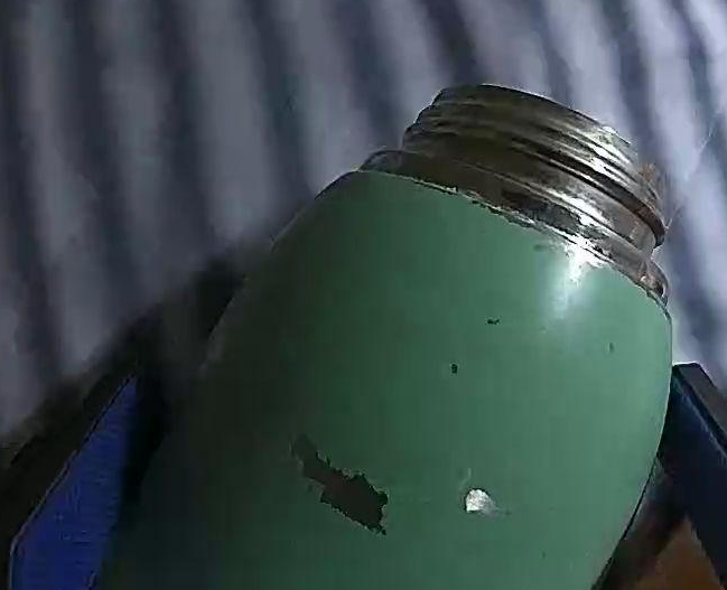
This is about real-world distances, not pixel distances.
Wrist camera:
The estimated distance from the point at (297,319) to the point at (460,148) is 3 cm.
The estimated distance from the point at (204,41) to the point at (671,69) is 10 cm.
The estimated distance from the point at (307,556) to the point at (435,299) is 3 cm.
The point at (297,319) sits 9 cm from the camera.
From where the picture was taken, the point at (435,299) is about 8 cm away.
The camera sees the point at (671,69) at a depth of 13 cm.
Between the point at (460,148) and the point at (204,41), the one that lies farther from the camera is the point at (204,41).
